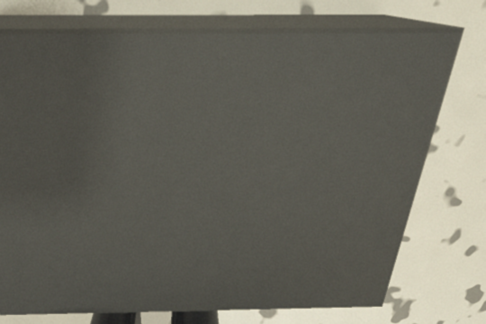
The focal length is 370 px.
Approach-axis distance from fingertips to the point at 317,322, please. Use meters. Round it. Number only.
0.01
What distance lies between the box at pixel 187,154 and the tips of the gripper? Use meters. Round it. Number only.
0.07
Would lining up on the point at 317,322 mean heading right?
Yes
